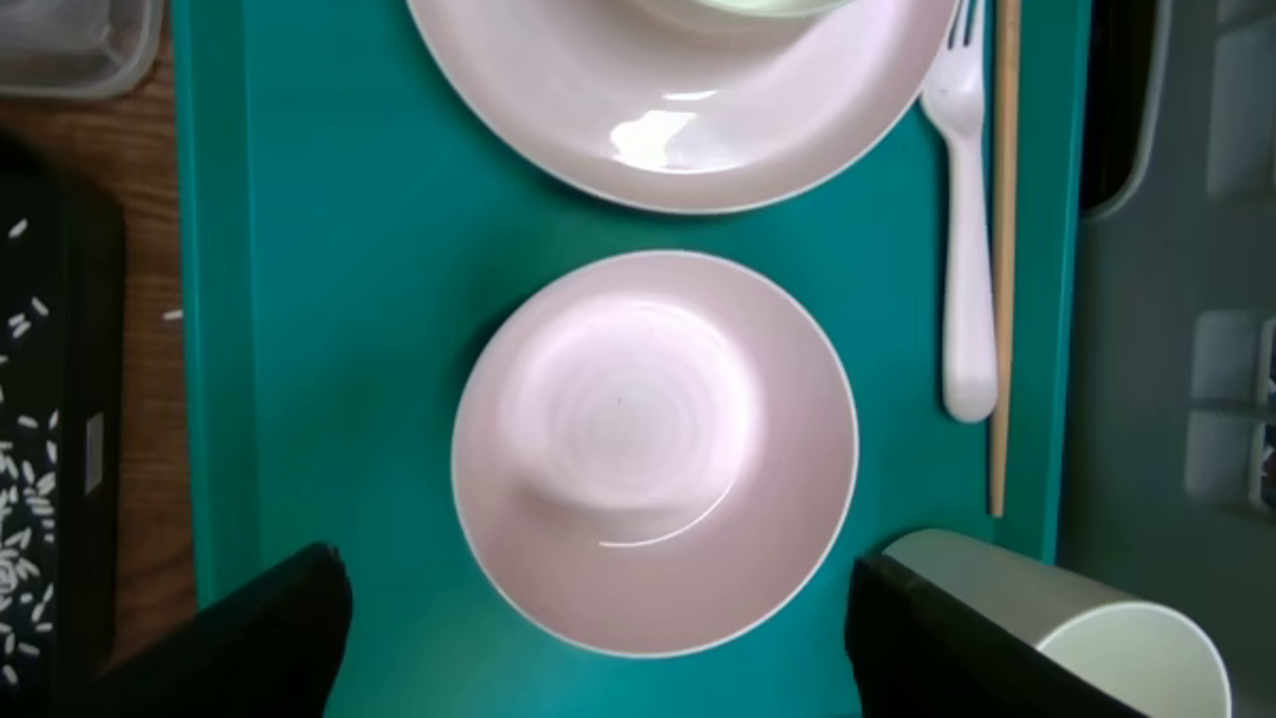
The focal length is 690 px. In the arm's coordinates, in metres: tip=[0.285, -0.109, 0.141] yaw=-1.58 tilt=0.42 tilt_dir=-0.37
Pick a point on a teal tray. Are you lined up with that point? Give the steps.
Teal tray: pixel (378, 230)
Spot straight below the gripper: (532, 411)
Offset right in the picture ≈ -0.051 m
Offset up in the picture ≈ 0.061 m
Picture right, in the arm's axes = (cos(yaw), sin(yaw)) = (cos(-1.58), sin(-1.58)) = (-0.009, -1.000)
Picture up, in the arm's axes = (-sin(yaw), cos(yaw)) = (1.000, -0.009)
Move = offset right × picture right + offset up × picture up = -0.051 × (-0.009, -1.000) + 0.061 × (1.000, -0.009) = (0.061, 0.050) m
Goal = tip + move = (0.285, -0.109) + (0.061, 0.050) = (0.346, -0.059) m
Length of the move = √(0.061² + 0.050²) = 0.079 m
Lined up (within 0.02 m)? 0.079 ≥ 0.02, so no
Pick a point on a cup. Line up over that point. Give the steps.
Cup: pixel (1119, 640)
Spot straight below the gripper: (532, 411)
Offset right in the picture ≈ 0.155 m
Offset up in the picture ≈ -0.053 m
Picture right, in the arm's axes = (cos(yaw), sin(yaw)) = (cos(-1.58), sin(-1.58)) = (-0.009, -1.000)
Picture up, in the arm's axes = (-sin(yaw), cos(yaw)) = (1.000, -0.009)
Move = offset right × picture right + offset up × picture up = 0.155 × (-0.009, -1.000) + (-0.053) × (1.000, -0.009) = (-0.054, -0.155) m
Goal = tip + move = (0.285, -0.109) + (-0.054, -0.155) = (0.231, -0.264) m
Length of the move = √((-0.054)² + (-0.155)²) = 0.164 m
Already lined up (within 0.02 m)? 0.164 ≥ 0.02, so no
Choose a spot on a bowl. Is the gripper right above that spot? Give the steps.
Bowl: pixel (657, 430)
Spot straight below the gripper: (532, 411)
Offset right in the picture ≈ 0.043 m
Offset up in the picture ≈ -0.008 m
Picture right, in the arm's axes = (cos(yaw), sin(yaw)) = (cos(-1.58), sin(-1.58)) = (-0.009, -1.000)
Picture up, in the arm's axes = (-sin(yaw), cos(yaw)) = (1.000, -0.009)
Move = offset right × picture right + offset up × picture up = 0.043 × (-0.009, -1.000) + (-0.008) × (1.000, -0.009) = (-0.008, -0.043) m
Goal = tip + move = (0.285, -0.109) + (-0.008, -0.043) = (0.277, -0.152) m
Length of the move = √((-0.008)² + (-0.043)²) = 0.044 m
Lined up (within 0.02 m)? 0.044 ≥ 0.02, so no
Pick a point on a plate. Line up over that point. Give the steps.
Plate: pixel (691, 115)
Spot straight below the gripper: (532, 411)
Offset right in the picture ≈ 0.053 m
Offset up in the picture ≈ 0.100 m
Picture right, in the arm's axes = (cos(yaw), sin(yaw)) = (cos(-1.58), sin(-1.58)) = (-0.009, -1.000)
Picture up, in the arm's axes = (-sin(yaw), cos(yaw)) = (1.000, -0.009)
Move = offset right × picture right + offset up × picture up = 0.053 × (-0.009, -1.000) + 0.100 × (1.000, -0.009) = (0.100, -0.054) m
Goal = tip + move = (0.285, -0.109) + (0.100, -0.054) = (0.385, -0.163) m
Length of the move = √(0.100² + (-0.054)²) = 0.114 m
Already lined up (within 0.02 m)? 0.114 ≥ 0.02, so no
